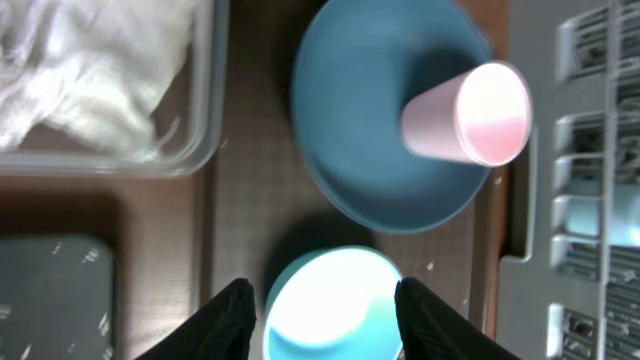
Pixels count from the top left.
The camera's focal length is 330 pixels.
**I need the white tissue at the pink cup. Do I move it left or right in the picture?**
Right

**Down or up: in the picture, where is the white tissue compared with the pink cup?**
Up

